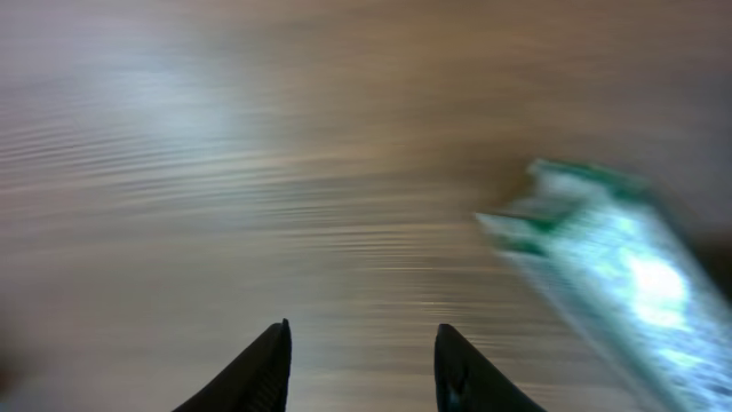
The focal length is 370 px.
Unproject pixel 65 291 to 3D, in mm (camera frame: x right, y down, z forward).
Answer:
(-137, 40, 169)

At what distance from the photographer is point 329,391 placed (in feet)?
0.510

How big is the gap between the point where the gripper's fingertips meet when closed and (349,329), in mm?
55

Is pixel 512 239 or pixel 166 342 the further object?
pixel 166 342

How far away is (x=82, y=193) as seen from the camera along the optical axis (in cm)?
15.6

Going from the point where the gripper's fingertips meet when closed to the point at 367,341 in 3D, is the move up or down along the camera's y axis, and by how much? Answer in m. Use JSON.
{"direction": "down", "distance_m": 0.019}

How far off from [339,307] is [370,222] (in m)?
0.037

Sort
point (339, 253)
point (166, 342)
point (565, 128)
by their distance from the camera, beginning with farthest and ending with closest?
point (166, 342), point (339, 253), point (565, 128)

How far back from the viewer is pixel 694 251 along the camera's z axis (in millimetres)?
119

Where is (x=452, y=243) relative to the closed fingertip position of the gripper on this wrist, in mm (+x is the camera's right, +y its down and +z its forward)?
(32, -21, 38)

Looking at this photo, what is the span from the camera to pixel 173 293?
15.9 cm

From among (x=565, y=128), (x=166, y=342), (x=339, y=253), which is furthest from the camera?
(x=166, y=342)

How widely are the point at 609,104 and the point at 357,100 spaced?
8.0cm

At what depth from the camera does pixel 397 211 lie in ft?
0.438

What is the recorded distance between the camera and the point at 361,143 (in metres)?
0.131

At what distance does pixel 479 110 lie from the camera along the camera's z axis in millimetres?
121

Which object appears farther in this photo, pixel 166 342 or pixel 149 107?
pixel 166 342

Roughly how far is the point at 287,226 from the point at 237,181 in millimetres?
26

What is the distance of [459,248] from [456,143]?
1.47 inches

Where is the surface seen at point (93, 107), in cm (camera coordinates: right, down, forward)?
(-10.7, -3.9, 14.6)

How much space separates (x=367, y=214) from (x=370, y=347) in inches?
2.15

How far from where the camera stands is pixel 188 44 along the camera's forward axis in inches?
5.27

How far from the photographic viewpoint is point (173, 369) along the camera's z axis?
16.8cm

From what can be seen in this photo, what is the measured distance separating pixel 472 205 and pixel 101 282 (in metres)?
0.163

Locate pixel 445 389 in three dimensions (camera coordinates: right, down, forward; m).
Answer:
(0.019, 0.041, 0.082)

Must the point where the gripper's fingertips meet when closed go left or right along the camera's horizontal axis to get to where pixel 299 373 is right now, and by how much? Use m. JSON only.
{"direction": "left", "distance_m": 0.027}

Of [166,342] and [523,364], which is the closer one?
[523,364]
